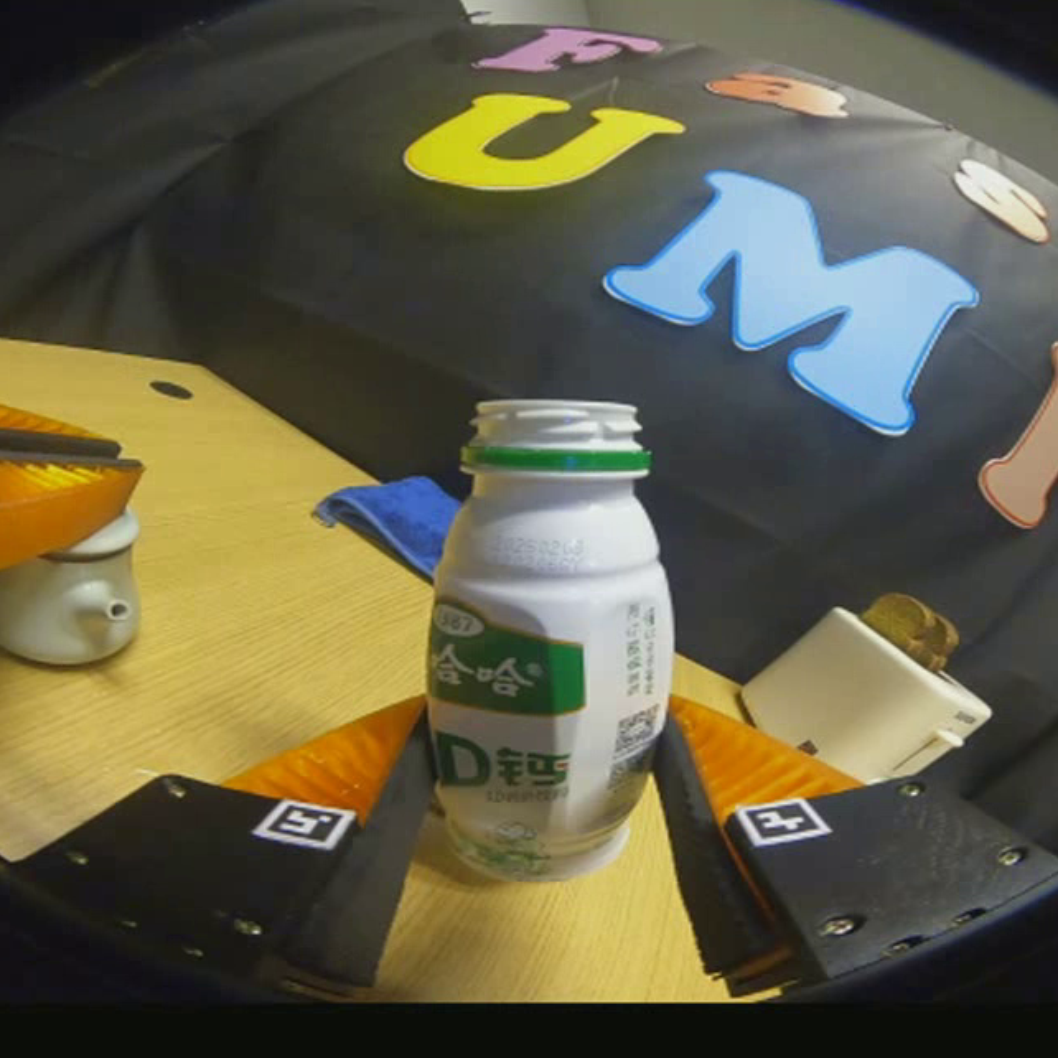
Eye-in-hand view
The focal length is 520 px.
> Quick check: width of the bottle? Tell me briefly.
Around 52 millimetres, I'd say.
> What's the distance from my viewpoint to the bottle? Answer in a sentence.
The depth is 96 millimetres.
